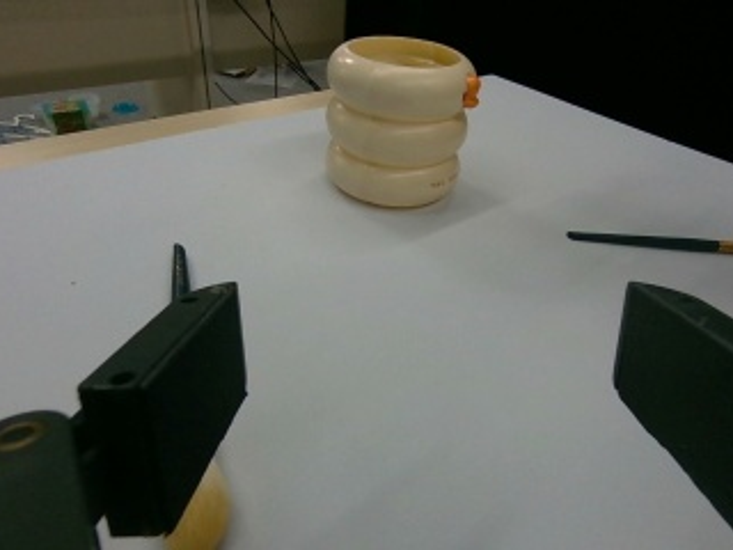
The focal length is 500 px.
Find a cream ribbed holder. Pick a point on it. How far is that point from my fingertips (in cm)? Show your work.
Where the fingertips would meet: at (433, 308), depth ≈ 11.4 cm
Cream ribbed holder: at (404, 81), depth ≈ 30.3 cm
Ahead = object depth - fingertip depth = 30.3 - 11.4 = 18.9 cm
Right of the fingertips ≈ -0.2 cm
Down from the fingertips ≈ -12.6 cm
Distance = sqrt(ahead^2 + right^2 + down^2) = sqrt(18.9^2 + (-0.2)^2 + (-12.6)^2) = 22.7 cm
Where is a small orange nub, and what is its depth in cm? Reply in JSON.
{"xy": [470, 97], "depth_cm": 32.7}
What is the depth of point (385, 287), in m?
0.293
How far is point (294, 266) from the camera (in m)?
0.298
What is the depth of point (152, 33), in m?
1.347
